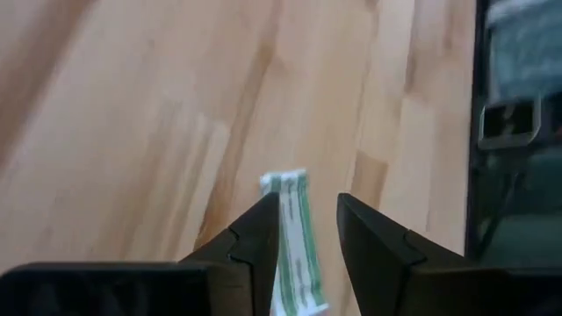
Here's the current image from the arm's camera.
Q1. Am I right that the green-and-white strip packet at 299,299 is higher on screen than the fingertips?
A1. No.

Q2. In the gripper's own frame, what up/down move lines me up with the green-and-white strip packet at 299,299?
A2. You'd move 8.5 cm down.

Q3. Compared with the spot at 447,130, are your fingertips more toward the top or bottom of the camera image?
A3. The fingertips are closer to the bottom edge than the spot at 447,130.

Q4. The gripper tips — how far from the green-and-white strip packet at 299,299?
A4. Looks like 9.4 cm.

